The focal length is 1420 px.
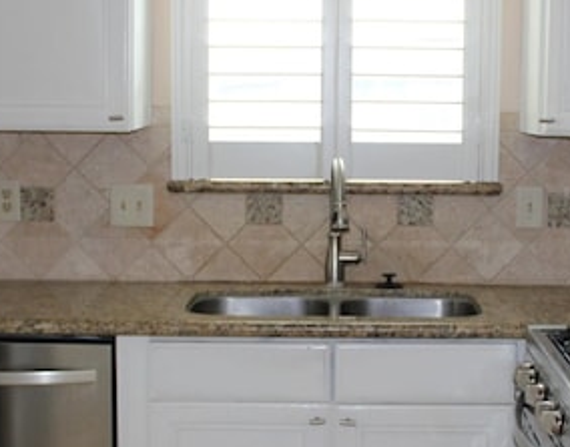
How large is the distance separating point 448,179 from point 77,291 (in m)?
1.06

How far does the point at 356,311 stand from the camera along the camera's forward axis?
3.85 metres

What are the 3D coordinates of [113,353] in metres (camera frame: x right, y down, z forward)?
(-0.41, 0.31, 3.43)

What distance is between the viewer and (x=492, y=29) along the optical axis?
3892 mm

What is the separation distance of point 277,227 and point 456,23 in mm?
754

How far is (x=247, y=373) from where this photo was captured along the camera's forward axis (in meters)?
3.42

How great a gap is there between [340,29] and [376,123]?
28cm

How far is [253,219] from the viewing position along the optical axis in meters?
3.99

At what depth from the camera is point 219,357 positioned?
135 inches

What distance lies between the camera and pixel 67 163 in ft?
13.2

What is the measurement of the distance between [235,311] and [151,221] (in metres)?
0.37

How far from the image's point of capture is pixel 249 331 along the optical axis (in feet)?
11.1

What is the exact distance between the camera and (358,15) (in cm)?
390

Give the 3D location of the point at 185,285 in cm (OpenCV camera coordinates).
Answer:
(-27, 17, 397)

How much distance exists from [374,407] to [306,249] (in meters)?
0.70

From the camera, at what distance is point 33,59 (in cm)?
367

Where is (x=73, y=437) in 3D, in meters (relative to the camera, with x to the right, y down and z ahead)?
(-0.50, 0.51, 3.45)

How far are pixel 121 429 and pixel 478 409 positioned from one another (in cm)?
86
